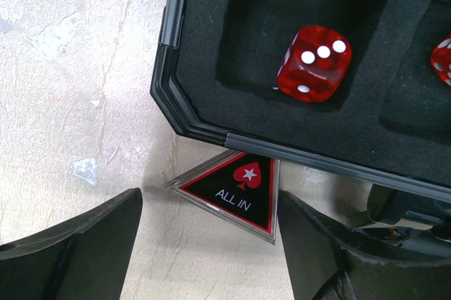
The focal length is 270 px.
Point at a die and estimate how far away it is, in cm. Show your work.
Pixel: (315, 65)
Edge pixels: (287, 50), (342, 78)
Apparent span = sqrt((342 - 287)**2 + (78 - 50)**2) = 62 px
Actual span ~ 1.9 cm
Depth = focal length * actual span / apparent span = 270 * 1.9 / 62 = 8.3 cm
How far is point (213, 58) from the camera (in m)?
0.081
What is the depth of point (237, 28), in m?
0.090
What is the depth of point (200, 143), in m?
0.145
